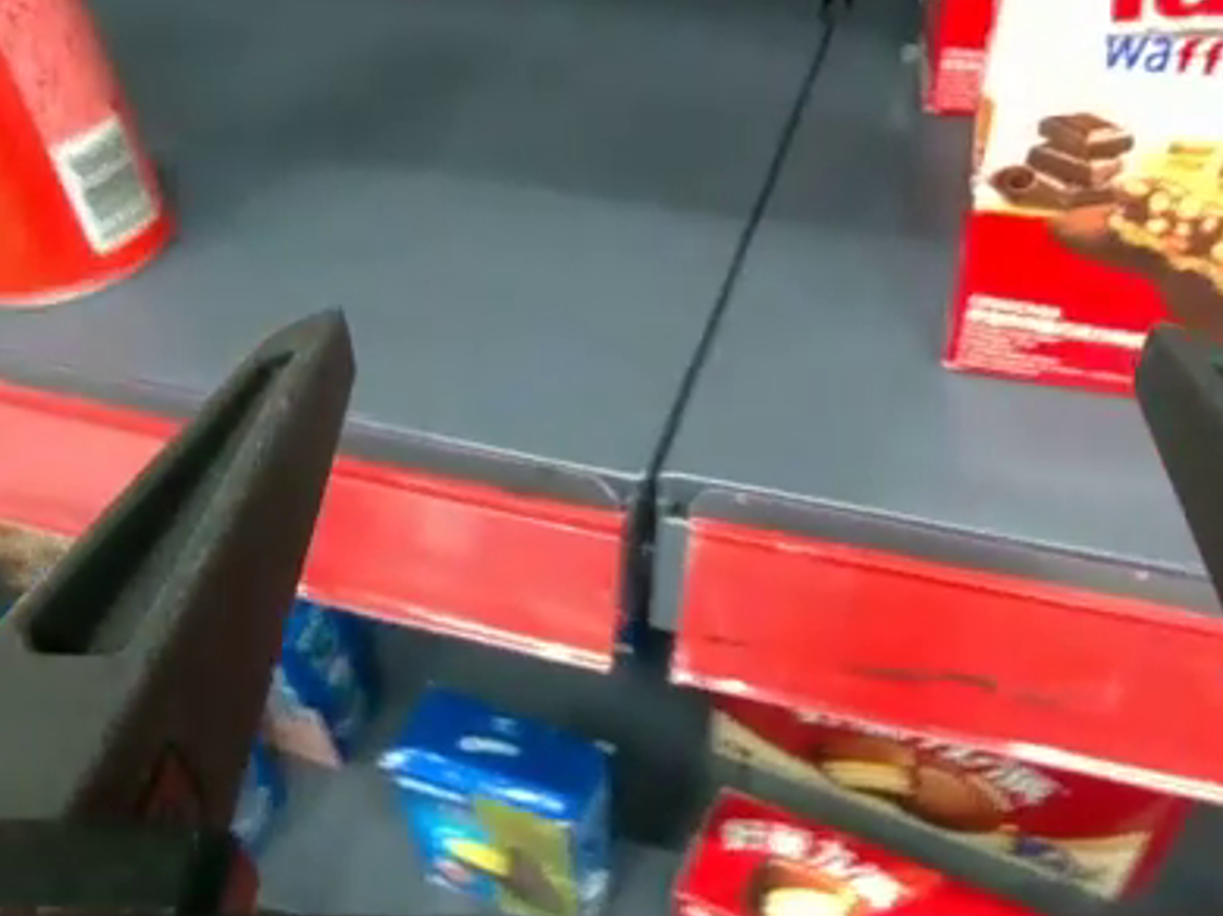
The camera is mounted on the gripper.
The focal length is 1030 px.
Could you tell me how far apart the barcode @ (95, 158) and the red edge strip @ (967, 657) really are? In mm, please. ~276 millimetres
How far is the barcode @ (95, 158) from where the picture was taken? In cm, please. I'd say 29.8 centimetres.
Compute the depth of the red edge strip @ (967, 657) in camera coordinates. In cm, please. It's about 23.0 centimetres away.
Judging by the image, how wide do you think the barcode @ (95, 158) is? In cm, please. I'd put it at 2.1 centimetres.
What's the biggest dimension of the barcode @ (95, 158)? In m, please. Maybe 0.032 metres.
